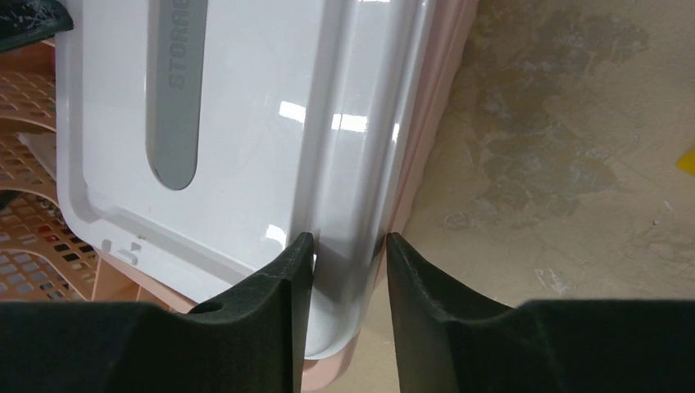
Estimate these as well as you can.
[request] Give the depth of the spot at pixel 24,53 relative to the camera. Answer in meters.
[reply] 0.416
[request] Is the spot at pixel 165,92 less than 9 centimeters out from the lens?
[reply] no
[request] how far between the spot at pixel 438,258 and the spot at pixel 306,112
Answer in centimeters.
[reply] 19.2
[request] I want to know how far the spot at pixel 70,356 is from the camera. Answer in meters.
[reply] 0.031
